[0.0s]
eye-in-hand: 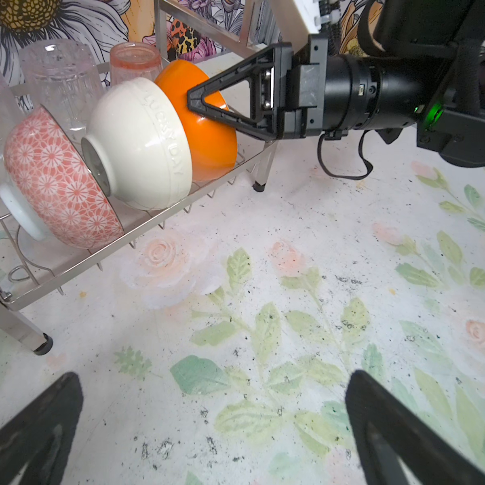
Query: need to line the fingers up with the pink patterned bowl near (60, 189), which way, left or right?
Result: left
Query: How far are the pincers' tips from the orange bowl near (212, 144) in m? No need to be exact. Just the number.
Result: 0.21
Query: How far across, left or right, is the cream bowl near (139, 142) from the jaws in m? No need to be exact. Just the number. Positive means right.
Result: -0.06
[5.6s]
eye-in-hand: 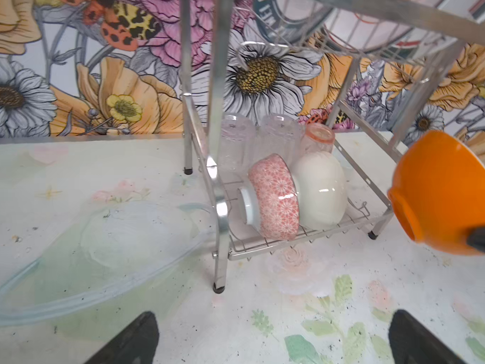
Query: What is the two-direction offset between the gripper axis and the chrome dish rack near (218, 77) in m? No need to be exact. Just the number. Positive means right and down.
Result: -0.05, -0.08
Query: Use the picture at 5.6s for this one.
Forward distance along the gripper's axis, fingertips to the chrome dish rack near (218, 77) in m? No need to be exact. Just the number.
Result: 0.17
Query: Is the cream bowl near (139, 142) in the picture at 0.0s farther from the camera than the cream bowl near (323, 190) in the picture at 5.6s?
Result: No.
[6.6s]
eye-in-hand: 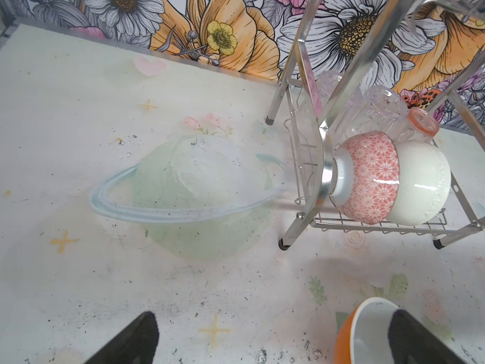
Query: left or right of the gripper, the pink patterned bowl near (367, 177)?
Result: right
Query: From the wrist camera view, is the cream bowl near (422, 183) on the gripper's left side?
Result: No.
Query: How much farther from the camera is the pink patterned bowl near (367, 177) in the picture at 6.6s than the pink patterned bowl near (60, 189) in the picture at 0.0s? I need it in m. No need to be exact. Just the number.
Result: 0.09
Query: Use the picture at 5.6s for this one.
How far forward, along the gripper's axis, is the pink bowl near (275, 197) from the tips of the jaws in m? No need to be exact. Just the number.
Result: 0.19
